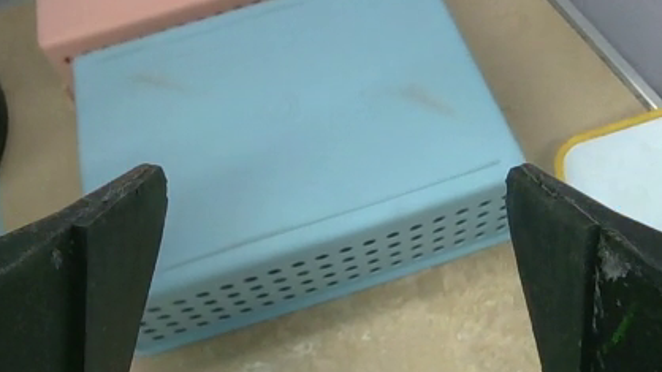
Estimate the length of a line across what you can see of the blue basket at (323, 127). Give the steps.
Actual span ≈ 21.2 cm
Edge pixels: (251, 7), (341, 295)
Apparent span = √((341 − 251)² + (295 − 7)²) = 302 px
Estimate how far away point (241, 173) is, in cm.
38.1
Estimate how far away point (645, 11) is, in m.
0.498
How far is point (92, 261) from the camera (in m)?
0.107
